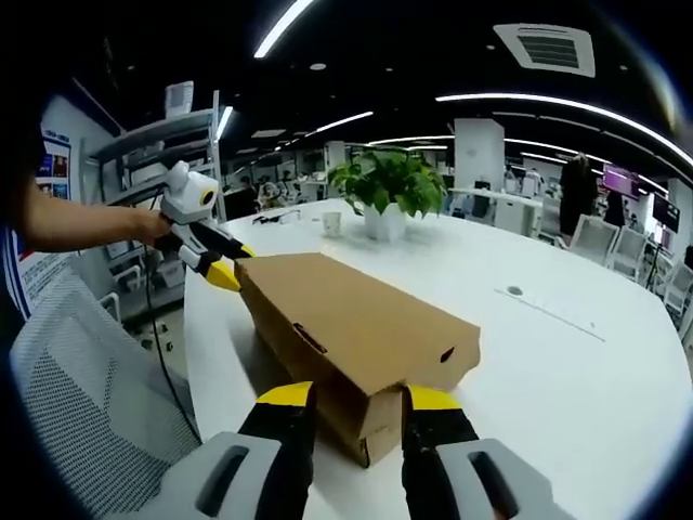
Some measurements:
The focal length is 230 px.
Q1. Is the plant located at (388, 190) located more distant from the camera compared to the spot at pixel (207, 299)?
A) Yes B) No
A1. A)

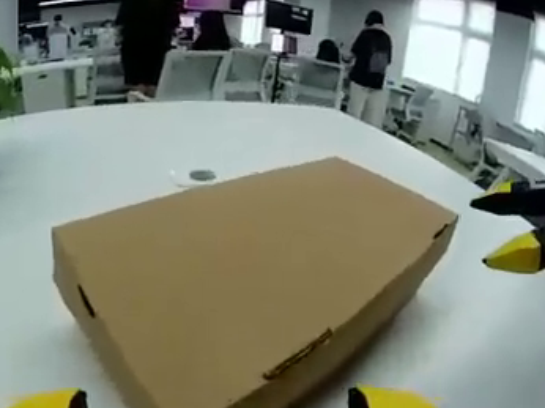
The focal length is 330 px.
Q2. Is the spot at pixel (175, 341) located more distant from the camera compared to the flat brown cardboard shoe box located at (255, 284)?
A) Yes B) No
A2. B)

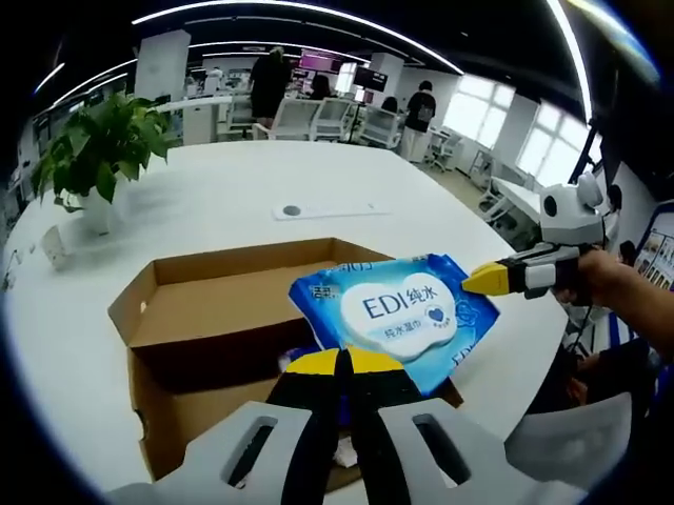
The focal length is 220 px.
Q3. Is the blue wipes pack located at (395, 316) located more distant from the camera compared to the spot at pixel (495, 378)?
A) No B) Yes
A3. A)

